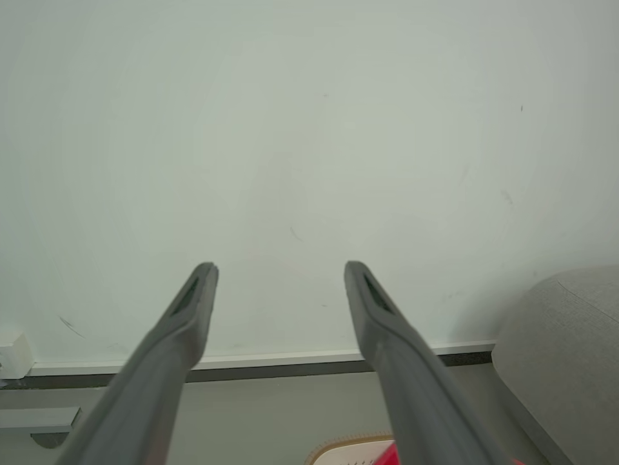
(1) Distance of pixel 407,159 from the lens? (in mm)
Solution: 596 mm
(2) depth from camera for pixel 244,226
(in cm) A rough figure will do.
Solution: 59 cm
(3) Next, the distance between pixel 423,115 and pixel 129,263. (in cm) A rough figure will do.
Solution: 60 cm
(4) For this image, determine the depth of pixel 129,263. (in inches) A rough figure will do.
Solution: 23 in
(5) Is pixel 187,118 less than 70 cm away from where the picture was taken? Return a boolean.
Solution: true
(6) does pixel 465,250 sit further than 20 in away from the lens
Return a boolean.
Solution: true
